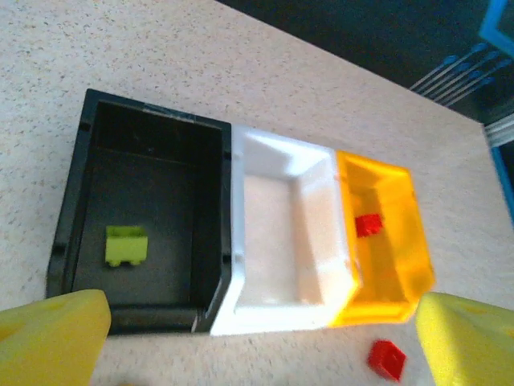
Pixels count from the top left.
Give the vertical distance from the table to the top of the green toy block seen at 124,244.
39 millimeters

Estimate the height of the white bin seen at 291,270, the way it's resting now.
79 millimeters

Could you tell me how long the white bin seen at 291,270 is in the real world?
184 millimeters

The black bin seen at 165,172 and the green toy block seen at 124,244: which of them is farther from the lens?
the black bin

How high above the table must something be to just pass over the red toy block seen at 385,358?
25 millimeters

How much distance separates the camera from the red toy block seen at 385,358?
346 millimeters

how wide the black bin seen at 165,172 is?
119 millimeters

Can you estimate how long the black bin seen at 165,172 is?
180 millimeters

